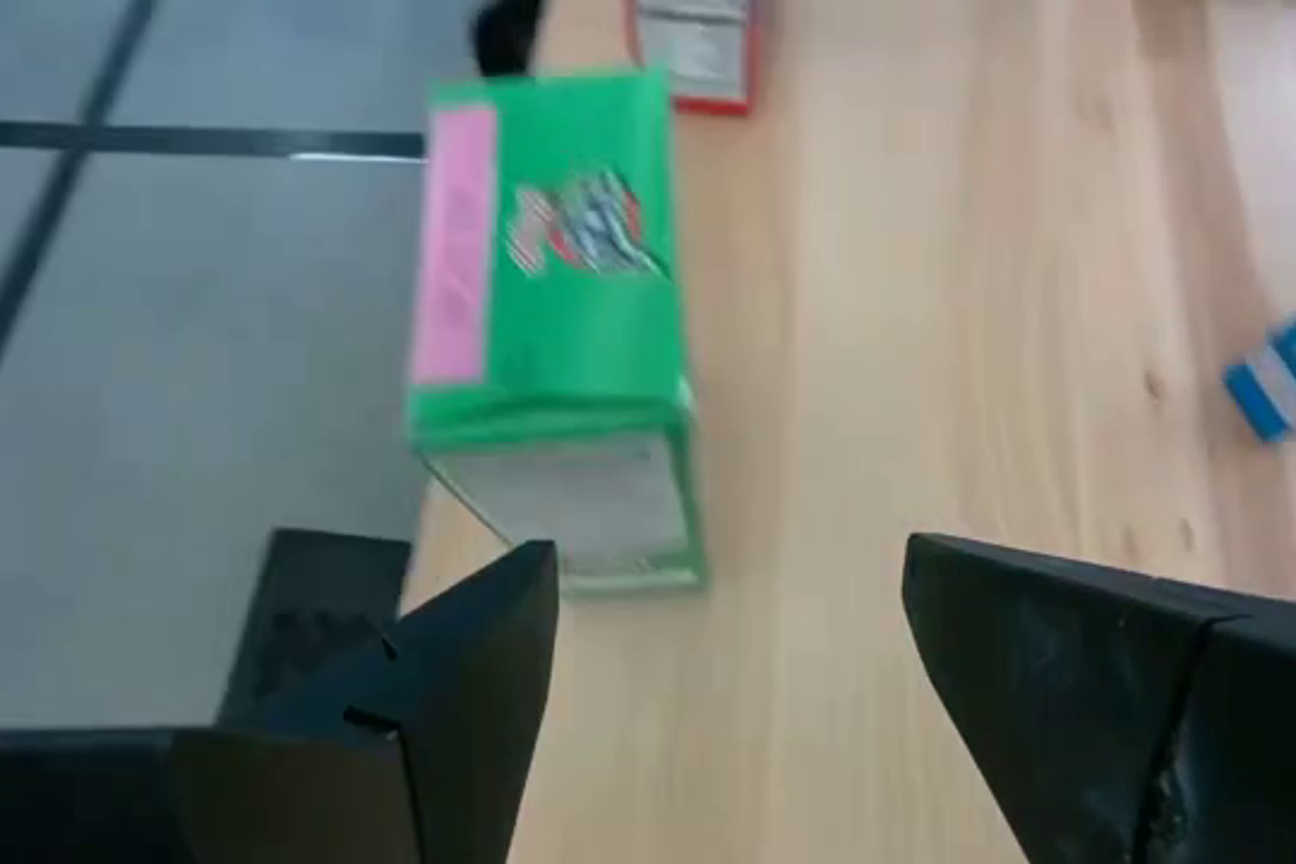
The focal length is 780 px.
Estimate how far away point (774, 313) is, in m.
0.250
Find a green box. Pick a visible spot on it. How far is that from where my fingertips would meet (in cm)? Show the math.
Where the fingertips would meet: pixel (730, 576), depth ≈ 11.0 cm
Green box: pixel (550, 315), depth ≈ 11.4 cm
Forward = object depth − fingertip depth = 11.4 − 11.0 = 0.4 cm
Right of the fingertips ≈ -2.6 cm
Down from the fingertips ≈ -3.7 cm
Total distance = √(forward² + right² + down²) = √(0.4² + (-2.6)² + (-3.7)²) = 4.5 cm
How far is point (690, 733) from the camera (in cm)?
20.5
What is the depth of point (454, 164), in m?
0.125
